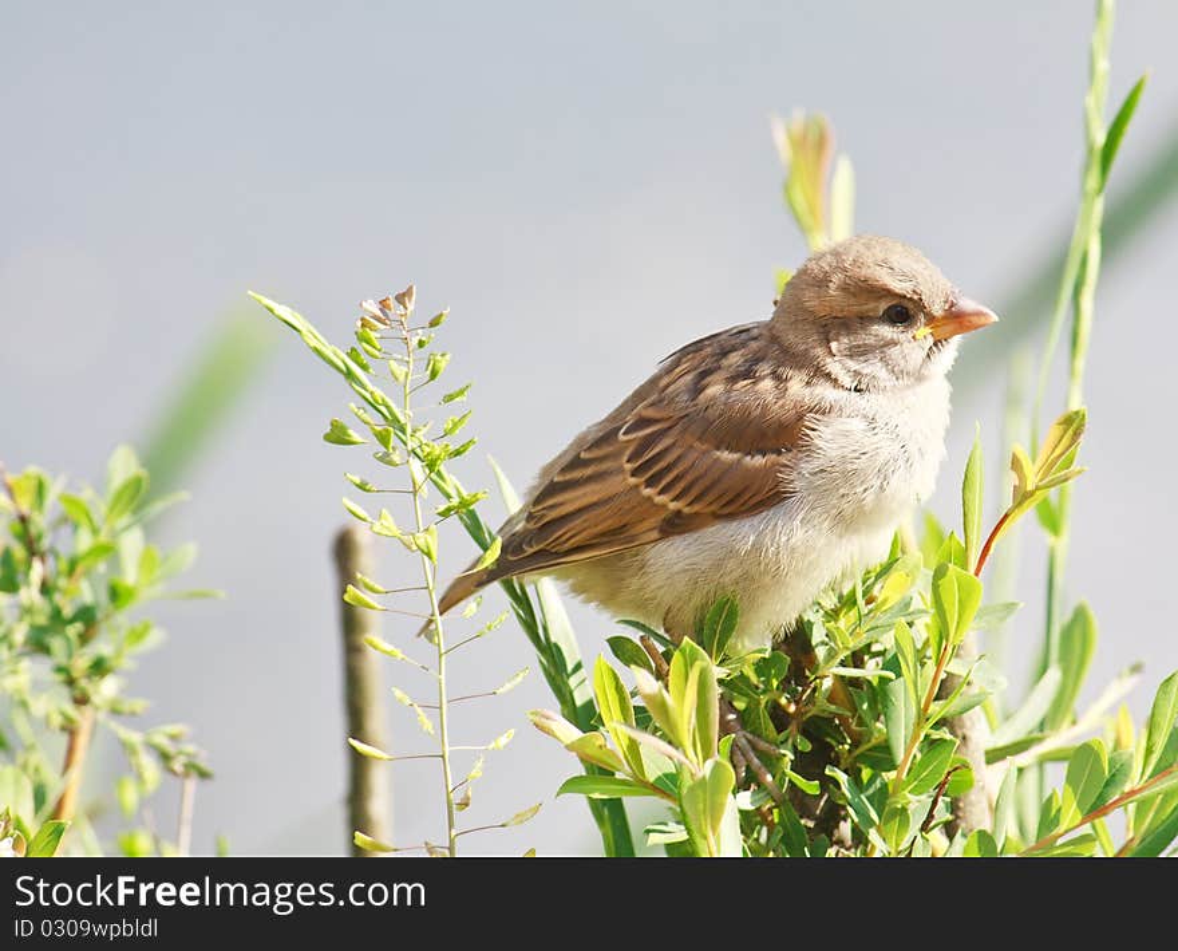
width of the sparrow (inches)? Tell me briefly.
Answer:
Probably around 2.7in.
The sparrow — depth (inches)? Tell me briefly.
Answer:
The depth is 21.2in.
